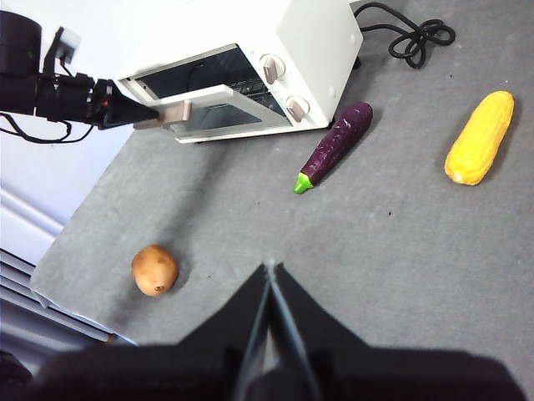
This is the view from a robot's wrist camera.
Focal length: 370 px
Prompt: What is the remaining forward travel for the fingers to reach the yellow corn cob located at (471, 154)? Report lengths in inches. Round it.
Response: 11 inches

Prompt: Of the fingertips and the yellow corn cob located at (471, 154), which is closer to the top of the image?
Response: the yellow corn cob located at (471, 154)

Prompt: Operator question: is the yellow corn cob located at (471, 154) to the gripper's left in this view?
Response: no

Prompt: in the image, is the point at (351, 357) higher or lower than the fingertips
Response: lower

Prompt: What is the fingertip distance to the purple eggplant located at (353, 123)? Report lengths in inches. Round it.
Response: 18 inches

